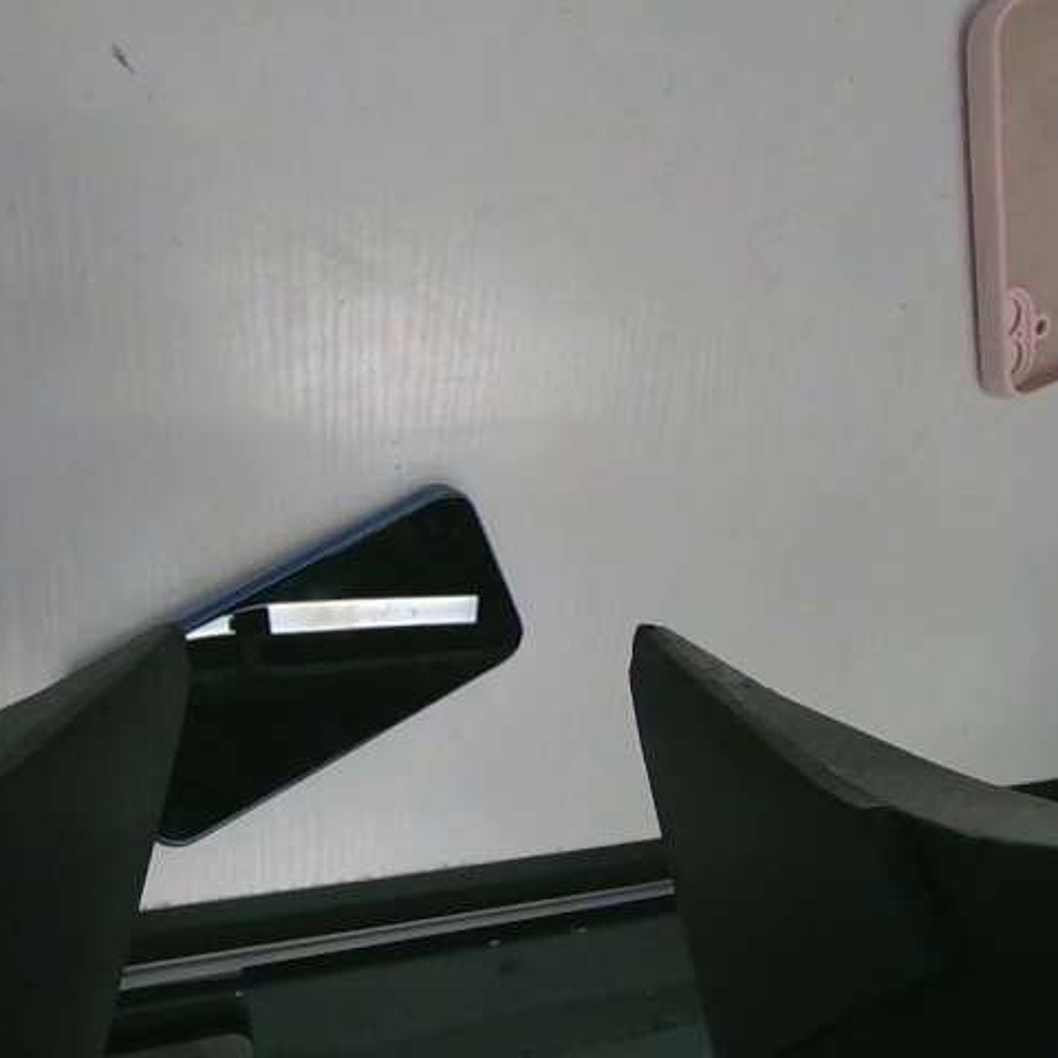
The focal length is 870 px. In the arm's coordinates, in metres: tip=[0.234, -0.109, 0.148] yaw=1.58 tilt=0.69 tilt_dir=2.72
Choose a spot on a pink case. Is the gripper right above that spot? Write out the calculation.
Pink case: at (1041, 56)
Spot straight below the gripper: (269, 486)
Error right in the picture ≈ 0.293 m
Error up in the picture ≈ 0.147 m
Picture right, in the arm's axes = (cos(yaw), sin(yaw)) = (cos(1.58), sin(1.58)) = (-0.009, 1.000)
Picture up, in the arm's axes = (-sin(yaw), cos(yaw)) = (-1.000, -0.009)
Move = error right × picture right + error up × picture up = 0.293 × (-0.009, 1.000) + 0.147 × (-1.000, -0.009) = (-0.150, 0.292) m
New position = tip + move = (0.234, -0.109) + (-0.150, 0.292) = (0.084, 0.183) m
Distance to move = √((-0.150)² + 0.292²) = 0.328 m
Lined up (within 0.02 m)? 0.328 ≥ 0.02, so no
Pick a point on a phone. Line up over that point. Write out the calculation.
Phone: at (364, 629)
Spot straight below the gripper: (269, 486)
Error right in the picture ≈ 0.029 m
Error up in the picture ≈ -0.049 m
Picture right, in the arm's axes = (cos(yaw), sin(yaw)) = (cos(1.58), sin(1.58)) = (-0.009, 1.000)
Picture up, in the arm's axes = (-sin(yaw), cos(yaw)) = (-1.000, -0.009)
Move = error right × picture right + error up × picture up = 0.029 × (-0.009, 1.000) + (-0.049) × (-1.000, -0.009) = (0.049, 0.029) m
New position = tip + move = (0.234, -0.109) + (0.049, 0.029) = (0.283, -0.080) m
Distance to move = √(0.049² + 0.029²) = 0.057 m
Lined up to begin with (within 0.02 m)? 0.057 ≥ 0.02, so no
